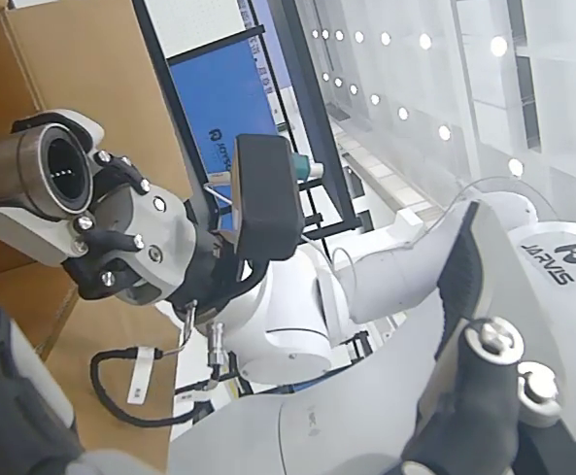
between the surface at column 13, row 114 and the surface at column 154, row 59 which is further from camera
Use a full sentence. Of the surface at column 13, row 114 and the surface at column 154, row 59, the one sitting further away is the surface at column 154, row 59.
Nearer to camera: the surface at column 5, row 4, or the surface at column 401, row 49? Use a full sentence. In the comparison between the surface at column 5, row 4 and the surface at column 401, row 49, the closer to the camera is the surface at column 5, row 4.
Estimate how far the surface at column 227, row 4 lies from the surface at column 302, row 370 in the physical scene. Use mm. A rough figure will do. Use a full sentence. The actual distance between the surface at column 302, row 370 and the surface at column 227, row 4 is close to 2801 mm.
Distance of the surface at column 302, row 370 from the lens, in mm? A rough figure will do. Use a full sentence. The surface at column 302, row 370 is at a depth of 382 mm.
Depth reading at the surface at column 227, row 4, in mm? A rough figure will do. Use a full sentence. From the look of it, the surface at column 227, row 4 is 2698 mm from the camera.
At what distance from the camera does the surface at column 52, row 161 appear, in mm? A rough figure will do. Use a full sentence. The surface at column 52, row 161 is at a depth of 235 mm.
